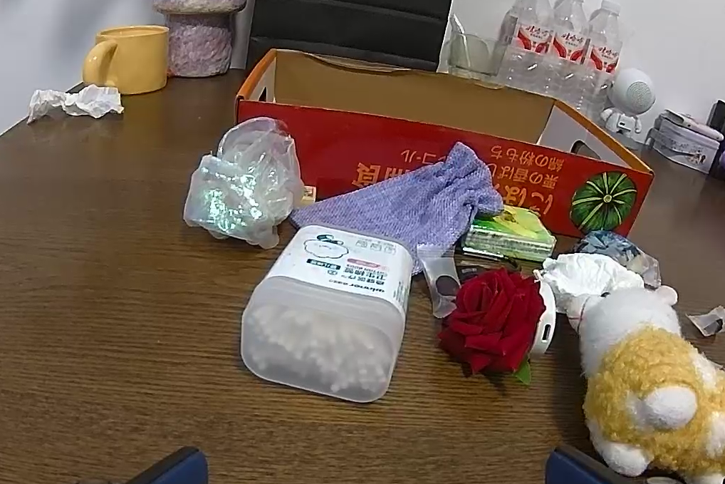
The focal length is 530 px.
Which side of the purple cloth pouch @ x=429, y=204, left or right from the camera's view, can a gripper come in from sideways with no risk of bumping the yellow mug @ x=129, y=57? right
If the camera's far clipping plane were pulled steadily inward, which of the yellow mug @ x=129, y=57 or the purple cloth pouch @ x=429, y=204 would get clipped first? the yellow mug
If a plate must go to the left of both the red rose @ x=488, y=333 and the yellow mug @ x=129, y=57 in the image, which one must it go beside, the yellow mug @ x=129, y=57 or the red rose @ x=488, y=333? the yellow mug
If this scene were split into depth-ordered layers for compositing, would the layer for the red rose @ x=488, y=333 sit below the layer for the yellow mug @ x=129, y=57? no
